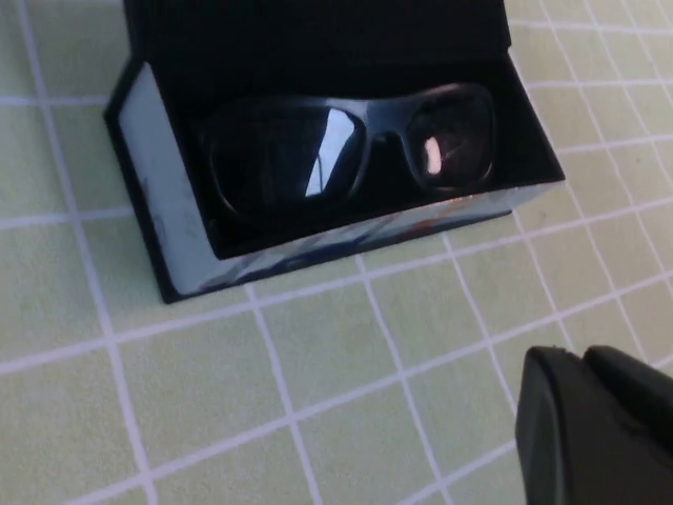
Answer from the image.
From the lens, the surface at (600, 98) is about 39.4 cm away.
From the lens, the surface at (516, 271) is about 30.2 cm away.
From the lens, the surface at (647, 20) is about 46.5 cm away.
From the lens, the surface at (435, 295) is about 27.3 cm away.
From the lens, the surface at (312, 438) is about 22.4 cm away.
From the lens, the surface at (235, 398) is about 21.7 cm away.
